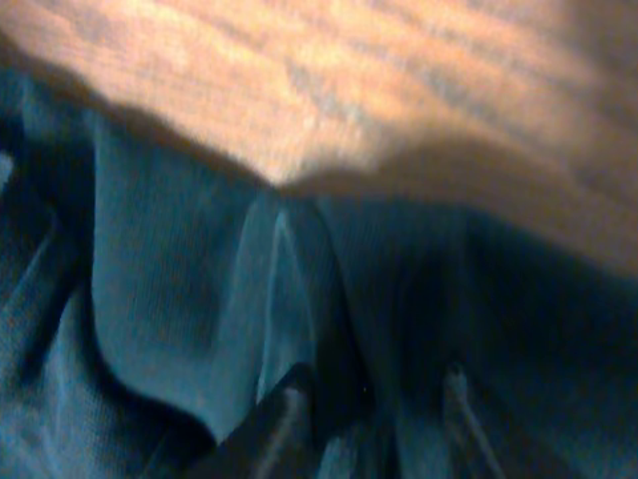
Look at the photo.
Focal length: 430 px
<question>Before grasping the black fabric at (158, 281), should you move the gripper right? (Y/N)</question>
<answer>N</answer>
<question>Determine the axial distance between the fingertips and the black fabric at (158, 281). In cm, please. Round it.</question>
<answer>Looks like 3 cm.</answer>
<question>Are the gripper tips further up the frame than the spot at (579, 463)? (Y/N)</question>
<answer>Y.</answer>
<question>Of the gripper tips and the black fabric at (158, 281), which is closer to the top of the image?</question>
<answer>The black fabric at (158, 281) is nearer the top of the image than the gripper tips.</answer>
